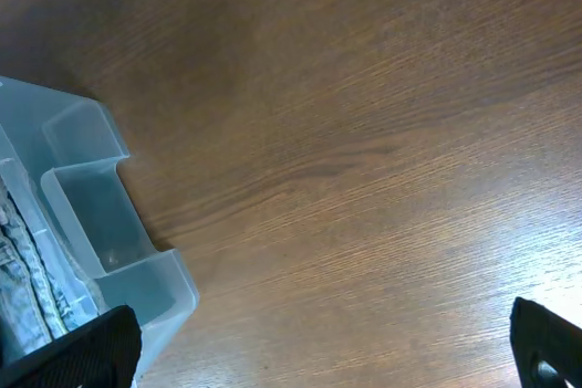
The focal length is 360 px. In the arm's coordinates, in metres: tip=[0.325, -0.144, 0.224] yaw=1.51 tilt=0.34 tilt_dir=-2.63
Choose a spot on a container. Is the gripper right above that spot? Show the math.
Container: at (43, 129)
Going straight down, the gripper lands at: (360, 196)
Error right in the image: about -0.325 m
Error up in the image: about 0.060 m
Image right, in the arm's axes = (cos(yaw), sin(yaw)) = (cos(1.51), sin(1.51)) = (0.061, 0.998)
Image up, in the arm's axes = (-sin(yaw), cos(yaw)) = (-0.998, 0.061)
Move = error right * image right + error up * image up = -0.325 * (0.061, 0.998) + 0.060 * (-0.998, 0.061) = (-0.080, -0.321) m
Target = tip + move = (0.325, -0.144) + (-0.080, -0.321) = (0.245, -0.465) m
Length of the move = sqrt((-0.080)^2 + (-0.321)^2) = 0.331 m
Lined up (within 0.02 m)? 0.331 >= 0.02, so no
